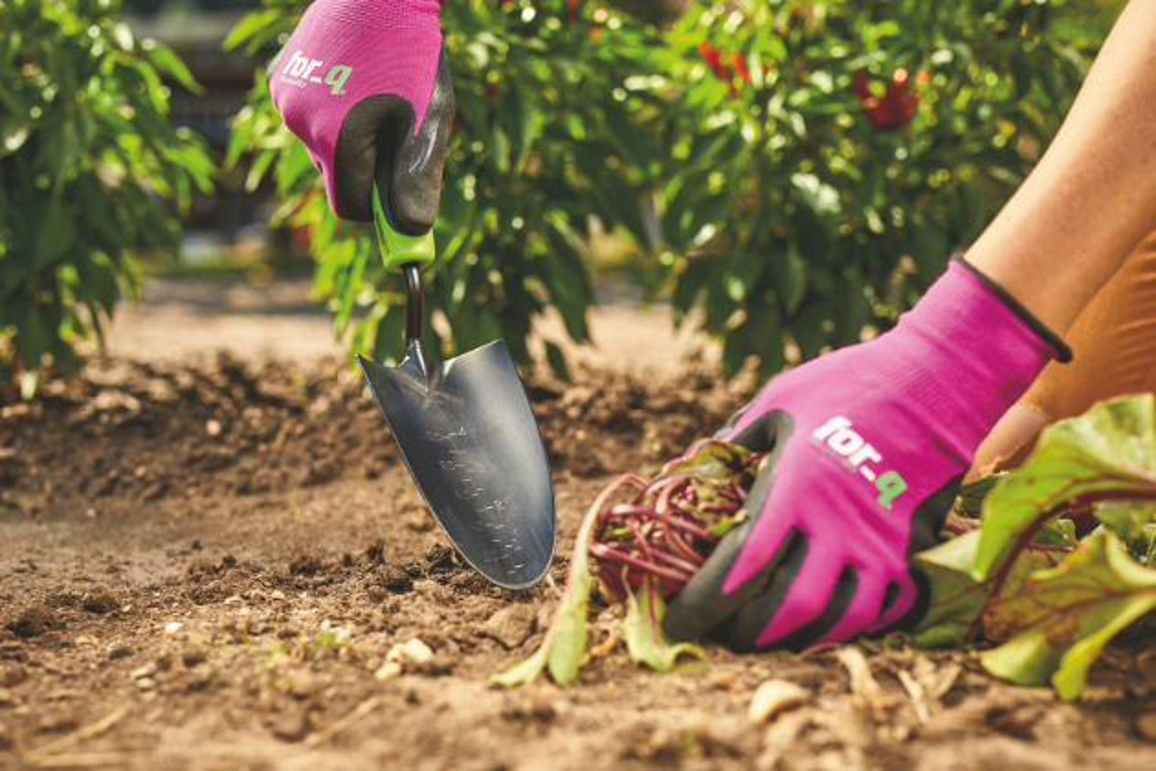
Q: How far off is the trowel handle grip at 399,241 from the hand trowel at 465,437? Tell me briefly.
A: 0.119 m
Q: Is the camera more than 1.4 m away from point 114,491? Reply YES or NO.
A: NO
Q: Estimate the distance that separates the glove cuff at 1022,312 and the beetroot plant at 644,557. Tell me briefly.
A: Around 0.214 m, point to point.
